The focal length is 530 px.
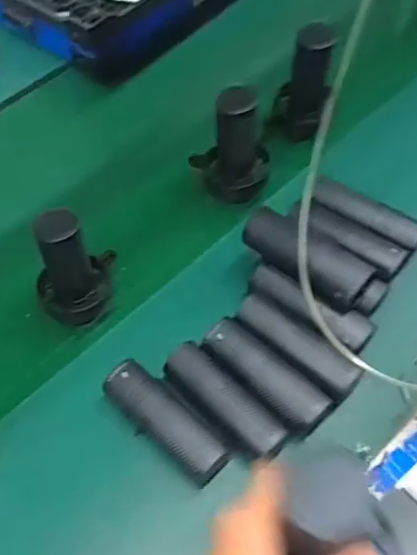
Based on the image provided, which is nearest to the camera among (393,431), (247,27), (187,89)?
(393,431)

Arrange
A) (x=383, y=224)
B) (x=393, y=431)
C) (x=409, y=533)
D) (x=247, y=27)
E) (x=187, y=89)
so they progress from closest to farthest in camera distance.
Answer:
1. (x=409, y=533)
2. (x=393, y=431)
3. (x=383, y=224)
4. (x=187, y=89)
5. (x=247, y=27)

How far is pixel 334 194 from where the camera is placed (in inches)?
30.92

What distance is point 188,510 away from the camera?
0.657 m

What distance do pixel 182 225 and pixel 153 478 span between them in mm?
489

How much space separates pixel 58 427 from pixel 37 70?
704 millimetres

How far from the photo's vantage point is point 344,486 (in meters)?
0.611

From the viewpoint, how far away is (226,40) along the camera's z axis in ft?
4.455

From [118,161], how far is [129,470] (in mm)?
595

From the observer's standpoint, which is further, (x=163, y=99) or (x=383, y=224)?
(x=163, y=99)

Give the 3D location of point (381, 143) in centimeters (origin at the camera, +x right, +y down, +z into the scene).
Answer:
(34.2, -25.9, 116.1)

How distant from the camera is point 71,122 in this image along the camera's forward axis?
1.027 metres

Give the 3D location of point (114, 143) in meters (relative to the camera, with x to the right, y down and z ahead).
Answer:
(-0.180, -0.243, 1.029)

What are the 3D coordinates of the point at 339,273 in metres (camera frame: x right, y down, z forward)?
(0.151, 0.001, 0.650)

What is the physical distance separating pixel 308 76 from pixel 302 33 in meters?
0.055

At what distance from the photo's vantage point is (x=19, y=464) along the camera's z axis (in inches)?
25.50

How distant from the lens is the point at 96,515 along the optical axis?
65.2 cm

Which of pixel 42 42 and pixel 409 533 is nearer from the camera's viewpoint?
pixel 409 533

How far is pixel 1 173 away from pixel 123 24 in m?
0.340

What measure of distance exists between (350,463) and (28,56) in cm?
93.1

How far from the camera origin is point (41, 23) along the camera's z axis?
1057mm

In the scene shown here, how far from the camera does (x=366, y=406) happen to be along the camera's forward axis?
634 mm

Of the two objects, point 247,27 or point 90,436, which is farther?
point 247,27
